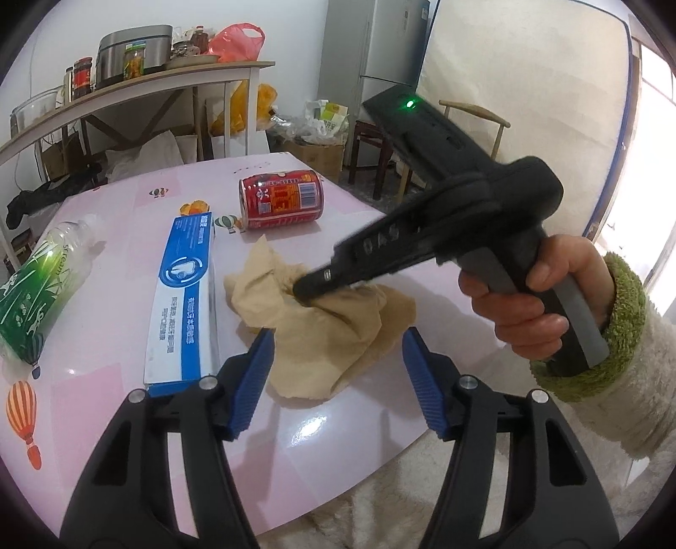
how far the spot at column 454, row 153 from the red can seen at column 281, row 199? Approx. 19.7 centimetres
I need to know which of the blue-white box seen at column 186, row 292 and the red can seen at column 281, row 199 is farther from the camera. The red can
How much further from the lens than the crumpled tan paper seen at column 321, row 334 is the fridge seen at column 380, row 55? Approx. 115.7 centimetres
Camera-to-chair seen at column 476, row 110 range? Approx. 107.5 centimetres
